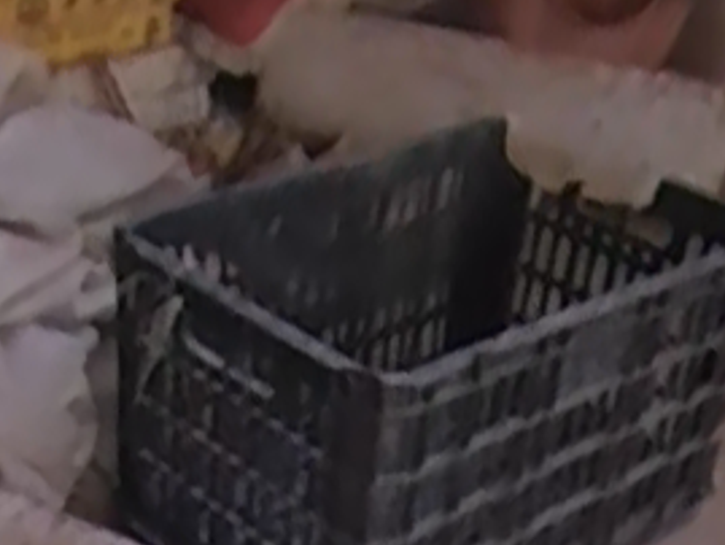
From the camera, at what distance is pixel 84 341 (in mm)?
1693

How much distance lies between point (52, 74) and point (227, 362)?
0.88m

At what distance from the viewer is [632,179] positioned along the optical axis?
199.2 centimetres

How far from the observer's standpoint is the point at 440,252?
1668 millimetres

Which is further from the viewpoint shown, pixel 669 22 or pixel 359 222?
pixel 669 22

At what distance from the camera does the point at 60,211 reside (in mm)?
1966

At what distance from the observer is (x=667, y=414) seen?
1400 mm

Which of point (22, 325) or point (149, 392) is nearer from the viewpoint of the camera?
point (149, 392)

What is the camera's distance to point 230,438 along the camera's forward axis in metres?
1.31

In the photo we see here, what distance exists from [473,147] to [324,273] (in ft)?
0.70

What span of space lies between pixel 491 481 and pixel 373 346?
460 mm

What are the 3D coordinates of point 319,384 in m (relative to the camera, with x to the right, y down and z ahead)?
(-0.033, 0.085, 1.170)

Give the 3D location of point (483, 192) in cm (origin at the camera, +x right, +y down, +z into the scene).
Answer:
(13.0, -8.5, 166.8)

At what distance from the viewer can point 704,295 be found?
53.21 inches

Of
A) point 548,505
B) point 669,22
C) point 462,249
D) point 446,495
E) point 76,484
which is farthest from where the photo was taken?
point 669,22

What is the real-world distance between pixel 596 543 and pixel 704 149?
0.75m

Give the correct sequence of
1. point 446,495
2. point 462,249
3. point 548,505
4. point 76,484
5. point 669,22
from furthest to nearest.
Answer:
point 669,22, point 462,249, point 76,484, point 548,505, point 446,495

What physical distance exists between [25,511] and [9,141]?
61.8cm

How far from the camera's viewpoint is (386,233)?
1.60 metres

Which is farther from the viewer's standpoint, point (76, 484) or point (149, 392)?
point (76, 484)

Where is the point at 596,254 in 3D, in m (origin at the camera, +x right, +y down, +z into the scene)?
(0.235, -0.017, 1.568)

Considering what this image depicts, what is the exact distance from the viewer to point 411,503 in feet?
3.81

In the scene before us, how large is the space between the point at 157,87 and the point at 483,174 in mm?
652
